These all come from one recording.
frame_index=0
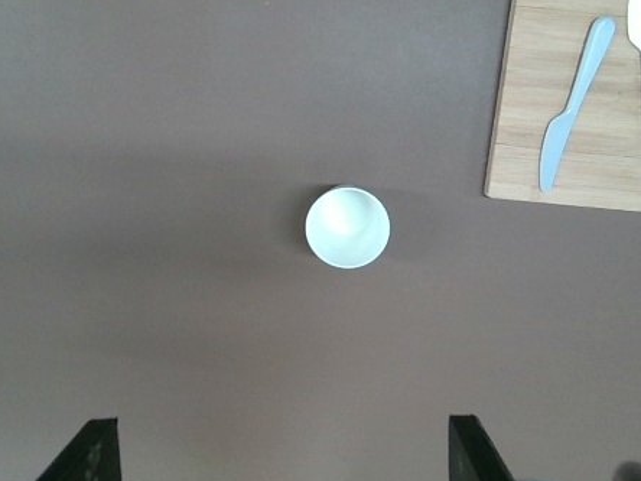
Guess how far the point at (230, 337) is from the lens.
0.625 meters
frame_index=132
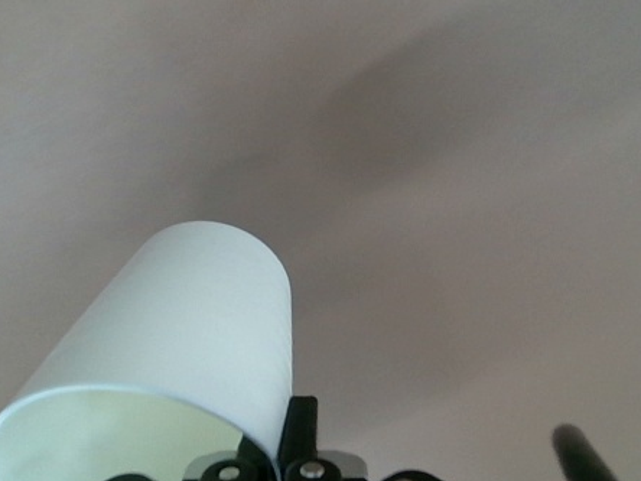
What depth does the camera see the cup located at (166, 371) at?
0.115 meters
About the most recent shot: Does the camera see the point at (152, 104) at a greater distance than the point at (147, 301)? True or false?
True
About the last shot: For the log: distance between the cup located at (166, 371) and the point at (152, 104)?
0.181 meters
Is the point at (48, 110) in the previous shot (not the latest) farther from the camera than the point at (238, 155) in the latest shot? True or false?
True
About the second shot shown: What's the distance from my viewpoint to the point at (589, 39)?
0.235 meters
